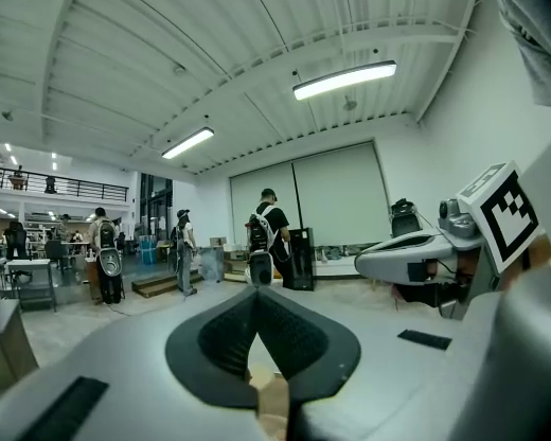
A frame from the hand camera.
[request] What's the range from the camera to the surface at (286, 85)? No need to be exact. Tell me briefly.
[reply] About 181 centimetres.
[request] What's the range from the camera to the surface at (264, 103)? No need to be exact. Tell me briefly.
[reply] 211 centimetres.
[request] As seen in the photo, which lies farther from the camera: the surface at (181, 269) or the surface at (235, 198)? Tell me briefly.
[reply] The surface at (235, 198), it's more distant.
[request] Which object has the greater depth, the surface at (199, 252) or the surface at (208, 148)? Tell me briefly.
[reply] The surface at (199, 252) sits farther back.
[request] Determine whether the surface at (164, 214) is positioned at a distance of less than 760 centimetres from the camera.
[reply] Yep
